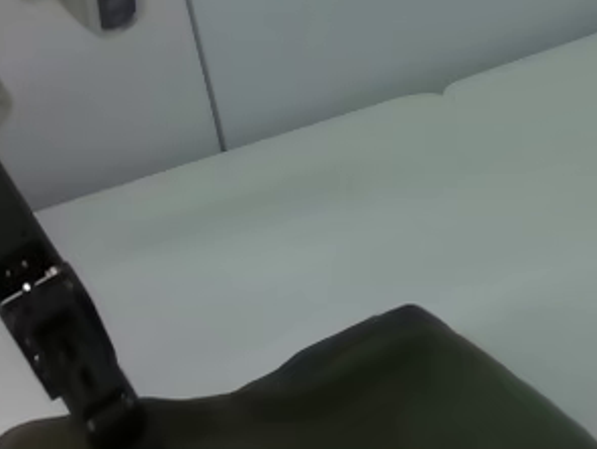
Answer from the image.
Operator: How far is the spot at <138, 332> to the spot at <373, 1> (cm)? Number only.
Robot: 38.0
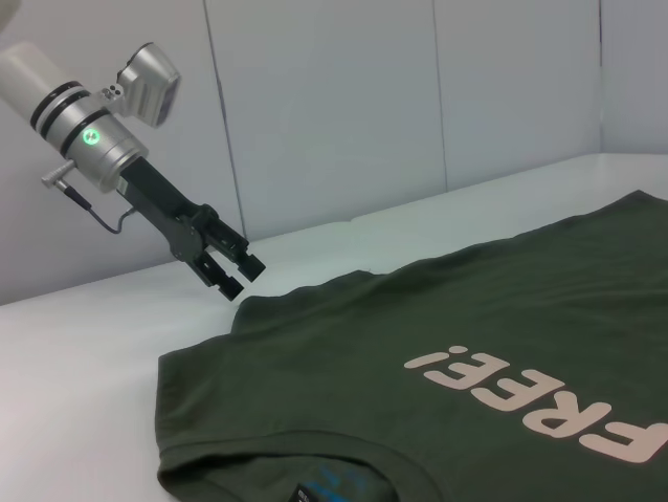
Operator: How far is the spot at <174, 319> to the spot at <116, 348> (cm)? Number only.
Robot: 7.2
